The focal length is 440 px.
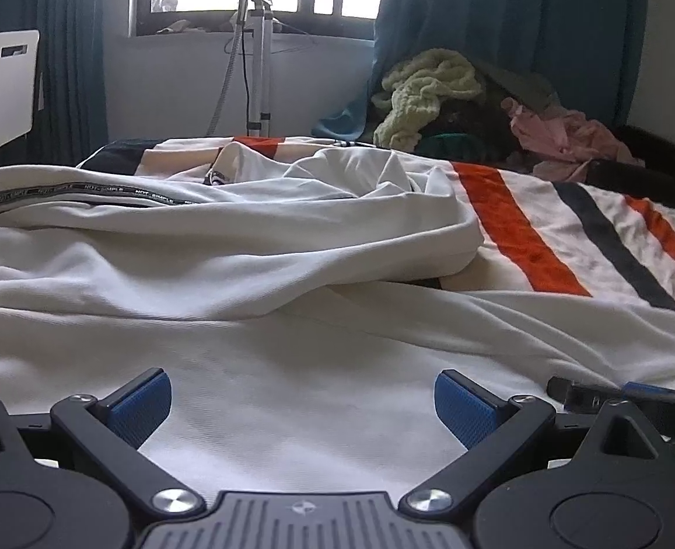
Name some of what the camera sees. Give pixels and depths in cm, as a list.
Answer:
- garment steamer (256,56): 161.7 cm
- bedspread (563,237): 62.2 cm

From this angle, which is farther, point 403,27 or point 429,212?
point 403,27

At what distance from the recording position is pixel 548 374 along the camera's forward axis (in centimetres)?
32.9

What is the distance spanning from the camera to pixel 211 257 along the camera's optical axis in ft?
1.23

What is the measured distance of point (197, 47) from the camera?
5.337ft

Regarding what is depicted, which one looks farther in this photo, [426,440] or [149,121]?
[149,121]

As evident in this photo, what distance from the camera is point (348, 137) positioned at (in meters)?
1.56

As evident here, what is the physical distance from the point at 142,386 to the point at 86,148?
2009 mm

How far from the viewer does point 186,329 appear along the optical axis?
289 mm

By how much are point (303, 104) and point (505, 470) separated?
1.88 meters

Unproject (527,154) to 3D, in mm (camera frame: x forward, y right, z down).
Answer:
(1394, 679, -418)

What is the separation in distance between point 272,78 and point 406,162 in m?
1.20

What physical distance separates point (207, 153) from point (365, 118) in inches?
44.42

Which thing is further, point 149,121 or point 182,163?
point 149,121

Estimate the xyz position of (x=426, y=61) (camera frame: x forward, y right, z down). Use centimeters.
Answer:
(153.2, 36.1, -82.6)

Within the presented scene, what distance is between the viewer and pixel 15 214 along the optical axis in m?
0.35

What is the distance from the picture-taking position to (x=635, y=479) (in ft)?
0.19

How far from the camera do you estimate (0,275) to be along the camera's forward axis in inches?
11.34
